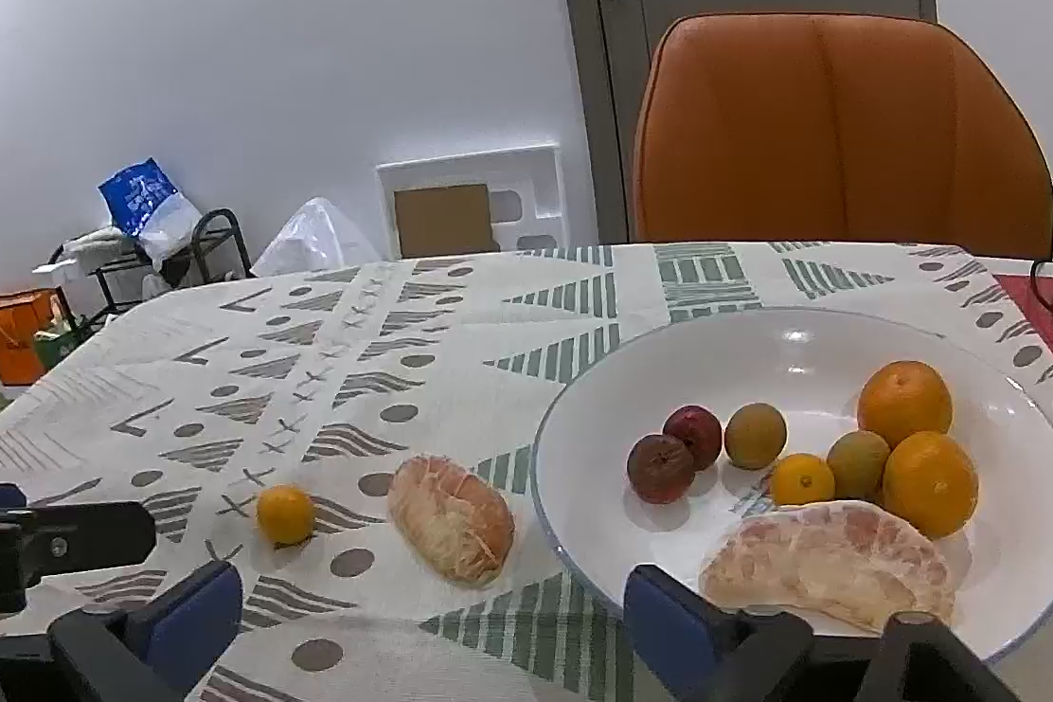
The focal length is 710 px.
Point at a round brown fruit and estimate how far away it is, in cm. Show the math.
Pixel: (659, 466)
Opposite edges: (660, 434), (660, 503)
Size in pixels = 503 - 434 = 69 px
True size ≈ 2.6 cm
Distance from the camera = focal length · true size / size in pixels = 710 · 2.6 / 69 = 26.8 cm
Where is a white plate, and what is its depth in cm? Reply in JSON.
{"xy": [796, 360], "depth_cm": 28.8}
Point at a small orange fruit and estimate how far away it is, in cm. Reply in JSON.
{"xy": [928, 476], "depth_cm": 19.7}
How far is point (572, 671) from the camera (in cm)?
20.8
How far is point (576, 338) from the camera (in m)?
0.38
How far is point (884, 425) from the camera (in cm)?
23.3
